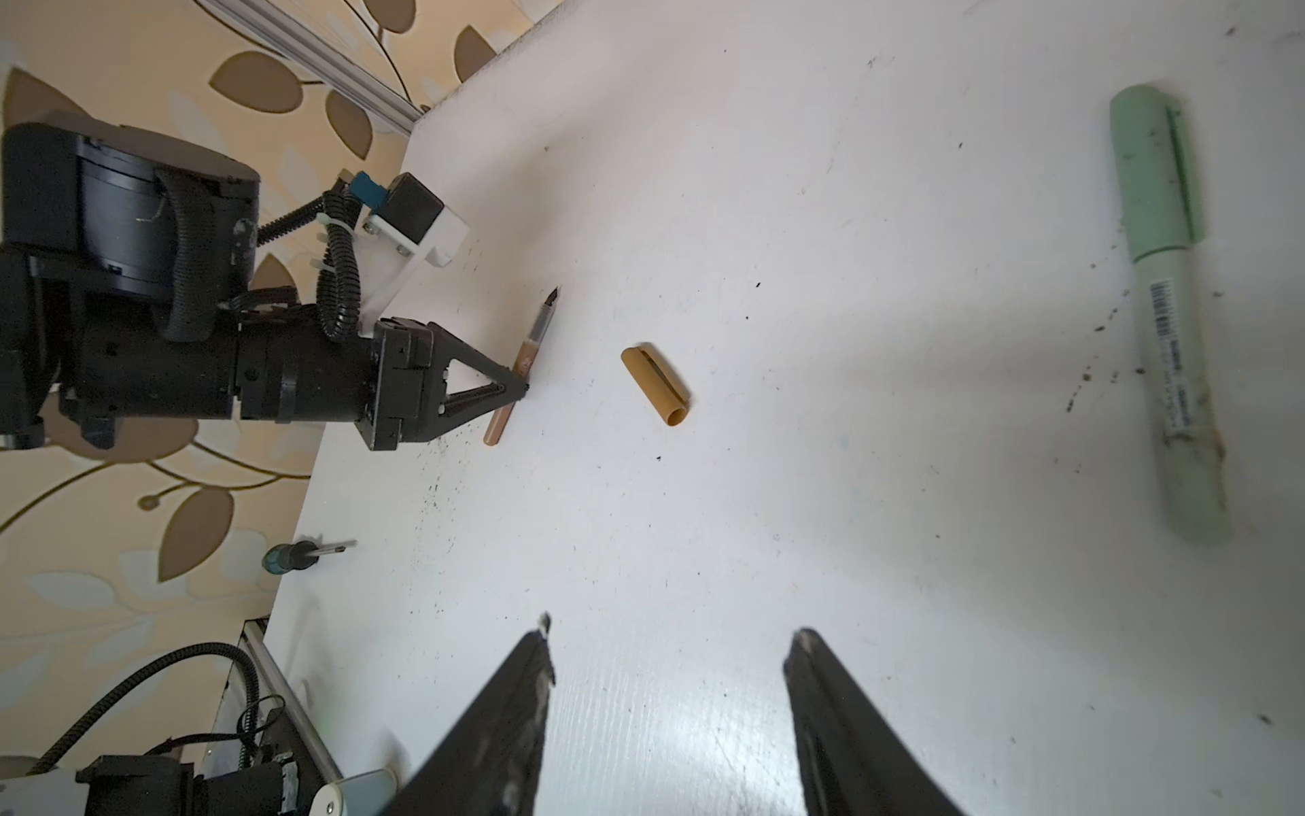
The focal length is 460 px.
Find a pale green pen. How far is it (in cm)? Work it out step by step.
Position in the image: (1187, 423)
Edges: (1146, 84), (1197, 543)
Size in the image = sqrt((1197 - 1146)**2 + (543 - 84)**2) = 462 px
Actual size ~ 14.0 cm
Distance from the camera = focal length * actual size / size in the image = 460 * 14.0 / 462 = 13.9 cm
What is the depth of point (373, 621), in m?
0.411
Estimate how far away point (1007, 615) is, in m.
0.149
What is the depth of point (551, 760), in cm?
25.0
